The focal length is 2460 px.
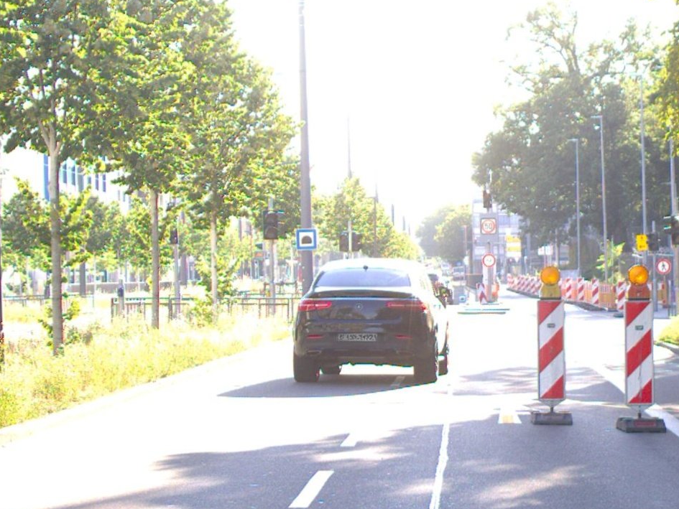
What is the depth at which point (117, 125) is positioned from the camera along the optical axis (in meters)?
33.1

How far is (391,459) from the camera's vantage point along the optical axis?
20.4 m

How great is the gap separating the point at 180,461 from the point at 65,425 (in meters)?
4.00

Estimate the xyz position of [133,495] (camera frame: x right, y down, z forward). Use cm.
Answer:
(-144, 168, 1723)

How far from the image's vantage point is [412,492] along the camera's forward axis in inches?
685

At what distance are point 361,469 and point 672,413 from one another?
9.16m

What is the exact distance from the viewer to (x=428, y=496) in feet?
56.5

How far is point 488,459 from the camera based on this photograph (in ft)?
67.5

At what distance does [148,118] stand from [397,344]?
177 inches

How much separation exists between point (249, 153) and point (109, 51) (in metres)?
20.1

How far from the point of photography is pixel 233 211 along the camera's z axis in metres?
53.4

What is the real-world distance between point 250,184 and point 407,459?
3335 centimetres

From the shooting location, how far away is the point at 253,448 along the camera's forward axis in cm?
2217

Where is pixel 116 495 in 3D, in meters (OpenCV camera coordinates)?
(-1.56, 1.68, 17.24)

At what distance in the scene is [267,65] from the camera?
4383 centimetres

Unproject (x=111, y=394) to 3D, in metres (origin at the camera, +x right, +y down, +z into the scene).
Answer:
(-2.73, 1.67, 29.62)

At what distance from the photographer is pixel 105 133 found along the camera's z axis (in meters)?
34.5
